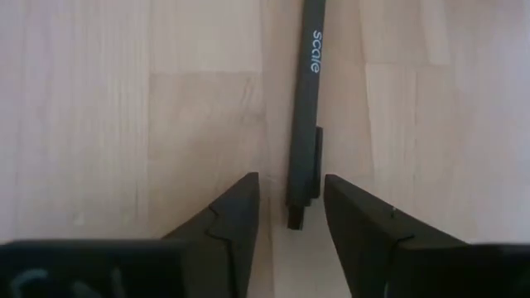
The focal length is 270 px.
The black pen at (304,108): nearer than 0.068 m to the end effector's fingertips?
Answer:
yes
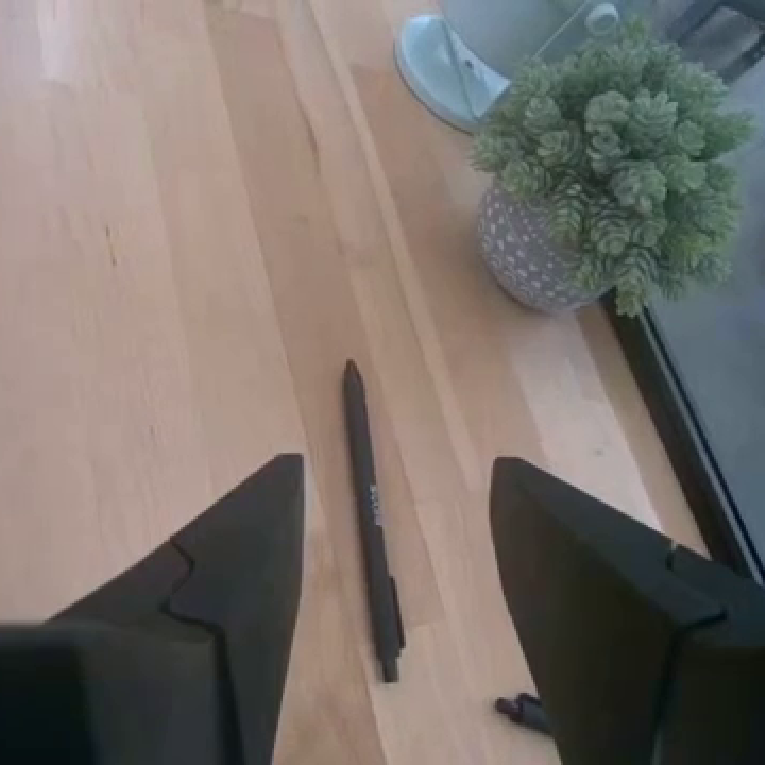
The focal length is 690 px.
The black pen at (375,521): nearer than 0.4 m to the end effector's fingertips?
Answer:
yes
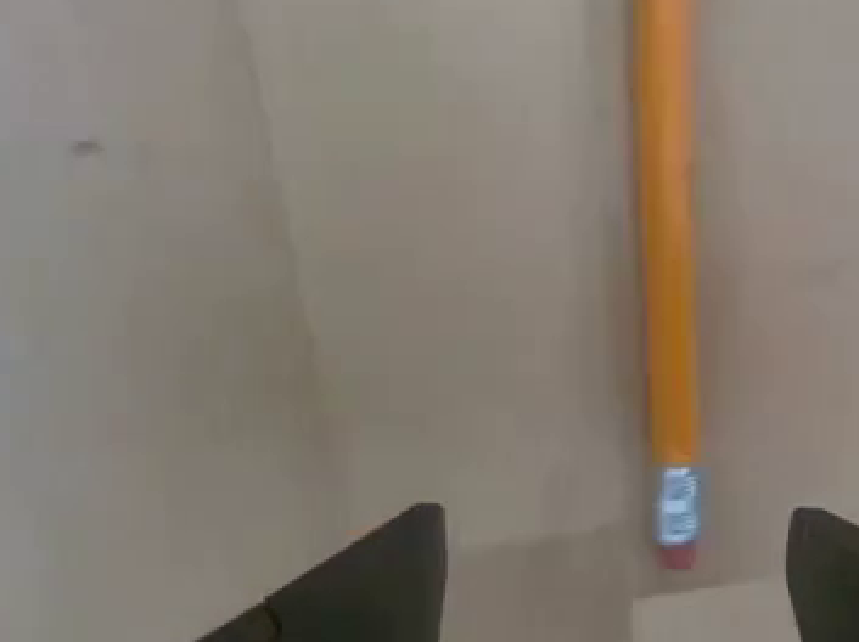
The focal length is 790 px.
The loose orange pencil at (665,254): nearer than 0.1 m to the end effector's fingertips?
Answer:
yes
